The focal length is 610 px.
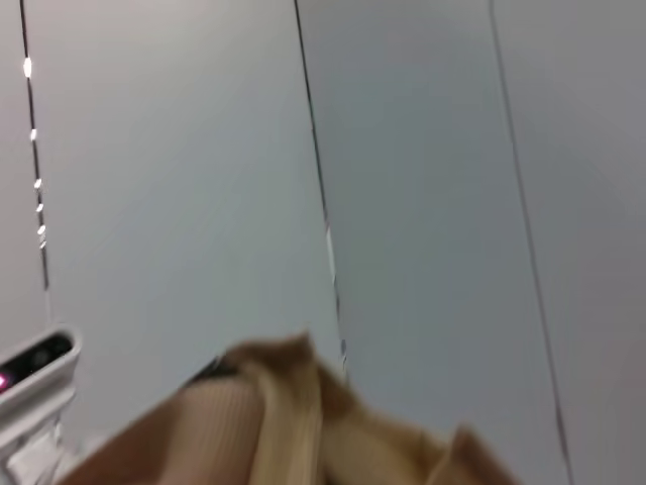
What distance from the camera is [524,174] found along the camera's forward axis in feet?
2.029

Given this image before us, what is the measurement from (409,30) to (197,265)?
0.421 meters

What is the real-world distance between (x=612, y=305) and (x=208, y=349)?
1.740 ft

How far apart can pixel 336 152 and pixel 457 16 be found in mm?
293

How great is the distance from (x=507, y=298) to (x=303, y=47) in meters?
0.537

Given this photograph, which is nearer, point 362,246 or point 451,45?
point 451,45

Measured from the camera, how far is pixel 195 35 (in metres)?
0.896

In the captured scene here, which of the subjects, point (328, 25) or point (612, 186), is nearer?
point (612, 186)

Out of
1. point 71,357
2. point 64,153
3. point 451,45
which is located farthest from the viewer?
point 64,153

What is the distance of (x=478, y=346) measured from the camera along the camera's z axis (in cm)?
69.6

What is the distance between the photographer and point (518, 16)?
1.997 feet

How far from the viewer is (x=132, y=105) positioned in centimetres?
84.6

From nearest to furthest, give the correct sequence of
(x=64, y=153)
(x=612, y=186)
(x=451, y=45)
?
1. (x=612, y=186)
2. (x=451, y=45)
3. (x=64, y=153)

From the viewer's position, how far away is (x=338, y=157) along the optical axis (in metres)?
0.913

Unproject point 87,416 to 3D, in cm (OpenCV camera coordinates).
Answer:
(-30.7, 21.9, 78.2)

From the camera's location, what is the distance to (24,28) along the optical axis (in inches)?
31.45

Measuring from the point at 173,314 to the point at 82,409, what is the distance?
0.161 meters

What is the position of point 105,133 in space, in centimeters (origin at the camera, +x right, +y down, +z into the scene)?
(-30.1, -14.8, 82.7)

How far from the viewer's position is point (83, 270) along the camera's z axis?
2.617ft

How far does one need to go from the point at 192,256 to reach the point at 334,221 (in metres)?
0.221

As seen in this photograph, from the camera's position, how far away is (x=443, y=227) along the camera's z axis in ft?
2.398

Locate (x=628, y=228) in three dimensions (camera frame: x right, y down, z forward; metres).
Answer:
(0.256, -0.013, 0.529)

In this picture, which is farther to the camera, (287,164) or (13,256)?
(287,164)
